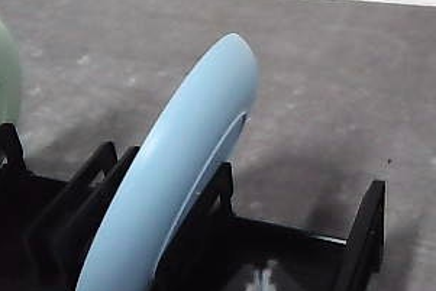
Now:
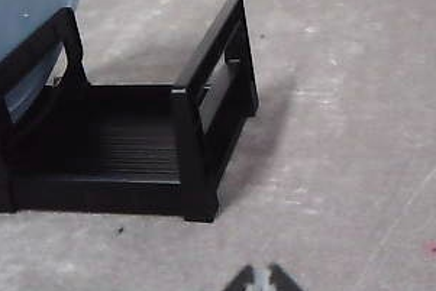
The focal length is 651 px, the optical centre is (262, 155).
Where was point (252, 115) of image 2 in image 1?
[377, 271]
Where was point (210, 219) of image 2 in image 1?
out of view
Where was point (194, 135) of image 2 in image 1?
out of view
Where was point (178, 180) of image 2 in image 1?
out of view
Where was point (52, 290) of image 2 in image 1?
out of view
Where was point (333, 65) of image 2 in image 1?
out of view
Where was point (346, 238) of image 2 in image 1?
out of view
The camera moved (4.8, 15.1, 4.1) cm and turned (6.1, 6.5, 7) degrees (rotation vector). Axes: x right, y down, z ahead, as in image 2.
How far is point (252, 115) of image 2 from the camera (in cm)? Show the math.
Same point in image 1: (377, 271)
Lens distortion: small
Without the rotation = (377, 271) rotated by (-6.1, -6.5, -7) degrees = (322, 331)
Parallax in y = 331 - 115 = 216 px
Pixels from centre = 331 - 155 = 176 px
Depth = (focal length * move down - pixels from centre * move ahead) / parallax = (651 * 15.1 - 176 * 4.1) / 216 = (9830.1 - 721.6) / 216 = 9108.5 / 216 = 42.2 cm
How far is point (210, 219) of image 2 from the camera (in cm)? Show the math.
Same point in image 1: out of view, so can't triangulate
Estimated depth ≈ 34.0 cm
